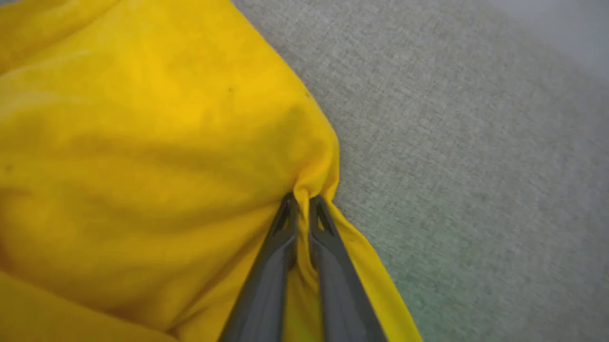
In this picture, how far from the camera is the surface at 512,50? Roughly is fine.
Approximately 0.13 m.
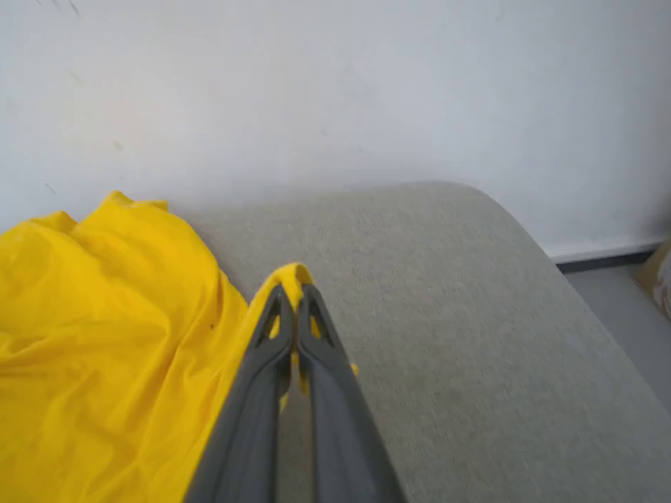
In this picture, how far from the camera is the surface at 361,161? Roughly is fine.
Approximately 0.48 m.
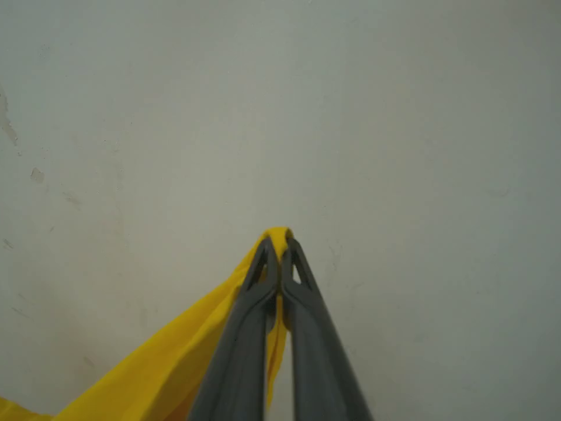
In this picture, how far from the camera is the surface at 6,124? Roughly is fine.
Approximately 0.32 m.
